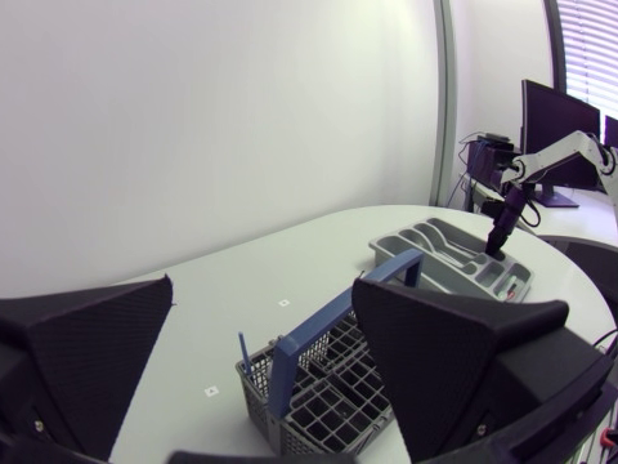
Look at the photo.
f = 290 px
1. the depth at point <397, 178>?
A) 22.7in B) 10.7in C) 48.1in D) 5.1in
C
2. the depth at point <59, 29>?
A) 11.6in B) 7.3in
A
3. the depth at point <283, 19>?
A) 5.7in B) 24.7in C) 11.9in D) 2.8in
B
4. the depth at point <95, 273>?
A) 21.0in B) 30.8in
A
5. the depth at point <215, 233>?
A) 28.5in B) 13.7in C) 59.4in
A
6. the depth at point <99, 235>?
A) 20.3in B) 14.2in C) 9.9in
A
